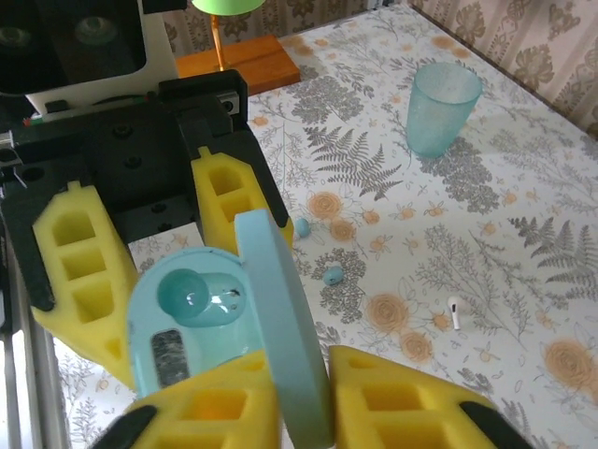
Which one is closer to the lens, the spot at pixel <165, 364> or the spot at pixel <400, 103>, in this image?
the spot at pixel <165, 364>
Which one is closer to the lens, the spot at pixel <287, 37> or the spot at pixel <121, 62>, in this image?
the spot at pixel <121, 62>
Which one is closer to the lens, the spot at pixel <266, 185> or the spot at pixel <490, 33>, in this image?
the spot at pixel <266, 185>
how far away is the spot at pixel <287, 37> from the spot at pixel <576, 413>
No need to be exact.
66 centimetres
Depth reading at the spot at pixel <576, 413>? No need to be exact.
32 centimetres
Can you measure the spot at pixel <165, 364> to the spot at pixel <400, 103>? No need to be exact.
53 centimetres
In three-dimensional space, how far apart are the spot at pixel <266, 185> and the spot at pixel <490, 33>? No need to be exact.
64 centimetres
